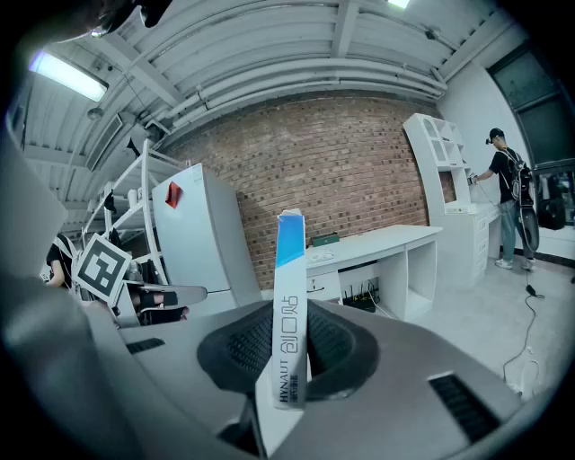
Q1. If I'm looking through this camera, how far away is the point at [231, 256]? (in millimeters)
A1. It's roughly 1011 millimeters from the lens.

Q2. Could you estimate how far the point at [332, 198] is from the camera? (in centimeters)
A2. The camera is 142.8 centimeters from the point at [332, 198].

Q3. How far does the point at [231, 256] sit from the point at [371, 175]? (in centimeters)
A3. It comes to 170.4 centimeters.

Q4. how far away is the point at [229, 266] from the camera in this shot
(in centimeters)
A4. Somewhere near 94.0 centimeters.

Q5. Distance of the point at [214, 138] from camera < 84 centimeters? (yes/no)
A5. no

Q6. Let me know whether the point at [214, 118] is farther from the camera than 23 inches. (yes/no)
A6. yes

